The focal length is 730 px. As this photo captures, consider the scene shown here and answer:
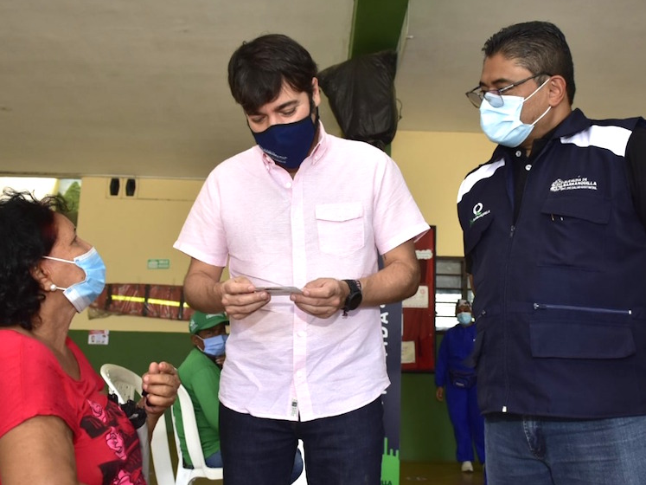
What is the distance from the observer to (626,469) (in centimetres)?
142

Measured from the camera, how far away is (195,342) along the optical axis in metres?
3.71

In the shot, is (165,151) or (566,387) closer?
(566,387)

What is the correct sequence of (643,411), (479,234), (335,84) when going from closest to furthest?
(643,411), (479,234), (335,84)

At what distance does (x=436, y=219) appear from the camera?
8.04 meters

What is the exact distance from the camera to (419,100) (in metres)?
7.16

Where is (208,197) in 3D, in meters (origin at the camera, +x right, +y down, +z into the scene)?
(-0.31, -0.12, 2.00)

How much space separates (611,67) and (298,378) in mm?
5496

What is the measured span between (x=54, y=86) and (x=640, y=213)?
20.8 ft

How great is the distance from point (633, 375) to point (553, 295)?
23 cm

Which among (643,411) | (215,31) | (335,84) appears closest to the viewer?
(643,411)

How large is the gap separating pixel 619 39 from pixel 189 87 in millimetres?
3774

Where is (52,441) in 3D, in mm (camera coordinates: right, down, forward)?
(-490, 360, 1327)

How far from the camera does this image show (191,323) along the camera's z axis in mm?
3991

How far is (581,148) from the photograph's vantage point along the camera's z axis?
5.40 ft

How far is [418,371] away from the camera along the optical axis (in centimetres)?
797

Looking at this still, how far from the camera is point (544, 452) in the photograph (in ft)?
5.14

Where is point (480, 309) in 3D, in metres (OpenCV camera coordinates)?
(0.38, 0.16, 1.75)

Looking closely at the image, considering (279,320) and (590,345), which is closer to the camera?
(590,345)

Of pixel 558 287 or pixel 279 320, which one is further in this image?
pixel 279 320

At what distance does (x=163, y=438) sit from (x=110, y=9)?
370cm

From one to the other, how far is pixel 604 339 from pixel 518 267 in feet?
0.82

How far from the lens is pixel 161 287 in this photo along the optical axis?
9762mm
